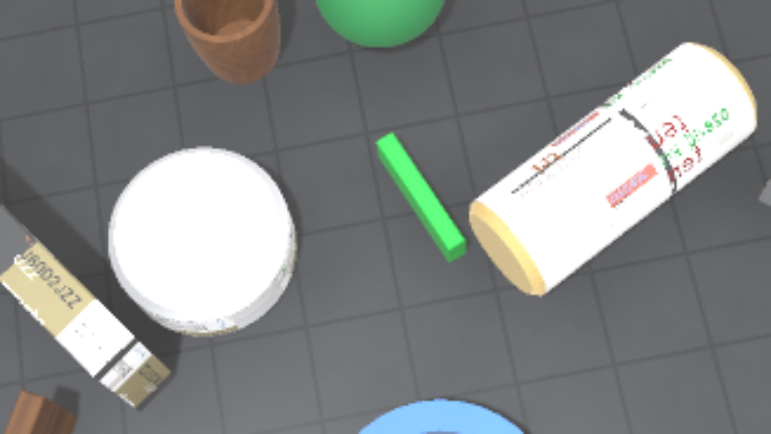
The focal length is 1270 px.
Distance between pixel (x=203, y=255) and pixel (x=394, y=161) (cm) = 10
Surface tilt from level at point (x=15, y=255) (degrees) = 0
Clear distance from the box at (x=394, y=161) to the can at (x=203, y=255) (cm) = 5
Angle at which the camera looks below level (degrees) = 71
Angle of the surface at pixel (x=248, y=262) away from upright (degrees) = 90
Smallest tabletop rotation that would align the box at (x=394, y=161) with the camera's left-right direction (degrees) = 58
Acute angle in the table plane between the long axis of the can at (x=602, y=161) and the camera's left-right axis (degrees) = 38
